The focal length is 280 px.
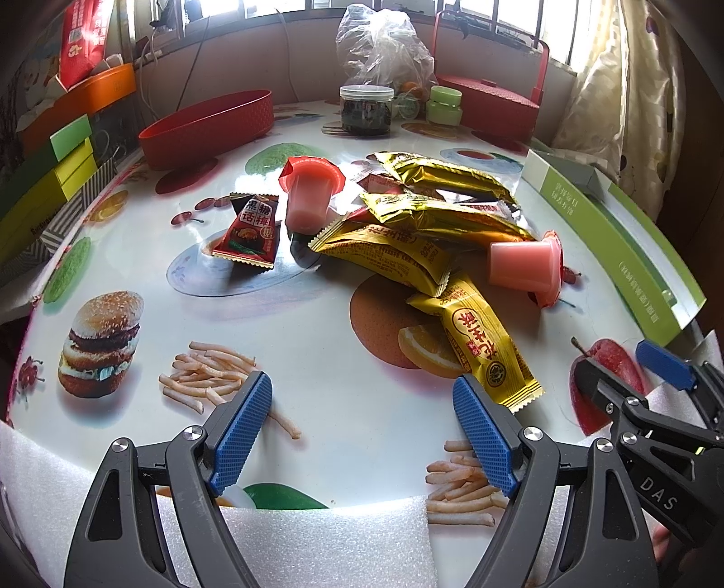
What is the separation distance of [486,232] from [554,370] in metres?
0.09

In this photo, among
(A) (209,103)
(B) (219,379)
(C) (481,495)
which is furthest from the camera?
(A) (209,103)

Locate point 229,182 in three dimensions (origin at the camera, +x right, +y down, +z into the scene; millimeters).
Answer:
(-128, -119, 232)

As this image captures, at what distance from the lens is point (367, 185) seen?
0.21 metres

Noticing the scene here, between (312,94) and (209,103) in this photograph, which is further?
(312,94)

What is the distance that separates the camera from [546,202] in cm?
23.0

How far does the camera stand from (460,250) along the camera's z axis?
0.17m

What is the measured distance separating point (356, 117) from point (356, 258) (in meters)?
0.25

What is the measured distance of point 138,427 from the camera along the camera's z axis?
0.325 feet

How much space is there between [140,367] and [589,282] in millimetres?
316

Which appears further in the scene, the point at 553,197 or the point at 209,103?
the point at 209,103

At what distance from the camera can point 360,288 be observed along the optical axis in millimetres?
154

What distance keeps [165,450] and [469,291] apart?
0.14 m

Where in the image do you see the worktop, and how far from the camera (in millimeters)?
(317, 344), 134 millimeters

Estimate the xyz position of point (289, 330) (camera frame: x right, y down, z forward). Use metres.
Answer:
(-0.036, 0.014, 0.137)

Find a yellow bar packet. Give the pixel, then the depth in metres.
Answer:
[481, 342], 0.114 metres

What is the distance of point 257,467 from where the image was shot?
9.7 cm

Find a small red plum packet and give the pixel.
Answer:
[249, 231]

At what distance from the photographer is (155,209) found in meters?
0.21

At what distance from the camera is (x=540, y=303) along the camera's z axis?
0.14 metres
